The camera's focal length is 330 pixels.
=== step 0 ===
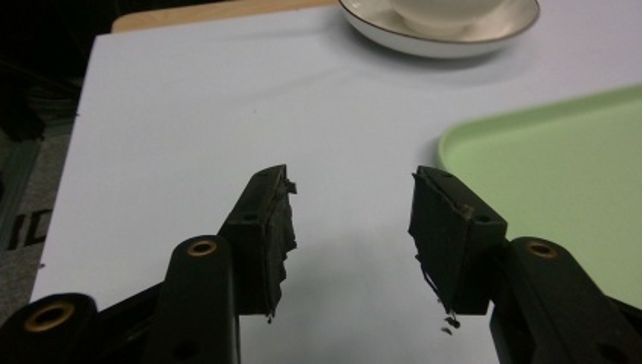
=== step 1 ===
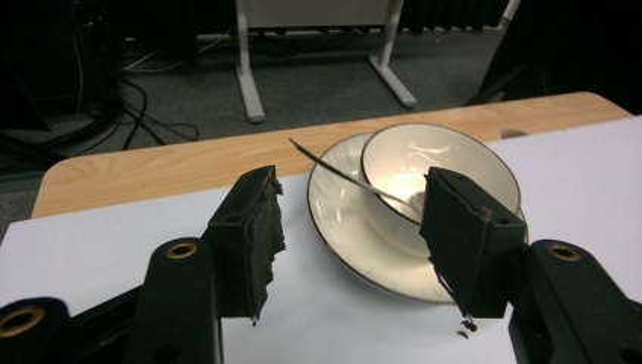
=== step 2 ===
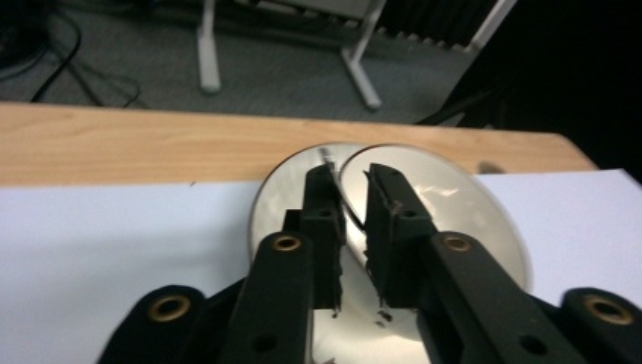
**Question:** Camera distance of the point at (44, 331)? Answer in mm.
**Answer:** It's about 150 mm away.

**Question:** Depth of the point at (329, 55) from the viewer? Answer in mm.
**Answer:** The depth is 1763 mm.

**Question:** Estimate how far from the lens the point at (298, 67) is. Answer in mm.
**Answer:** Approximately 1576 mm.

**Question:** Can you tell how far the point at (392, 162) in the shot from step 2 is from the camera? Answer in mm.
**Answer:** I'd estimate 209 mm.

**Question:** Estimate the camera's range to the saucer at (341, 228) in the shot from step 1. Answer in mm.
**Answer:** 269 mm, roughly.

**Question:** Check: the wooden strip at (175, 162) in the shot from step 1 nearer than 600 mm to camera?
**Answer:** Yep.

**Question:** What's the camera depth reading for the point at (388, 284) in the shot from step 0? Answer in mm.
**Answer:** 159 mm or so.

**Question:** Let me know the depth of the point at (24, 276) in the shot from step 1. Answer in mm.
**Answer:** 228 mm or so.

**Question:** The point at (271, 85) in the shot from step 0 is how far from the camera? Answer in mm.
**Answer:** 267 mm or so.

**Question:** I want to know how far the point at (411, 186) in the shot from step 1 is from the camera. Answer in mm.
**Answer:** Depth: 283 mm.

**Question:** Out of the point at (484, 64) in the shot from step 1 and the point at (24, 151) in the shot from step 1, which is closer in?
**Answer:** Looks like the point at (24, 151) in the shot from step 1.

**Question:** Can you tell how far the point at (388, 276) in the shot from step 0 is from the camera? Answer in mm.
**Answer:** 162 mm, roughly.

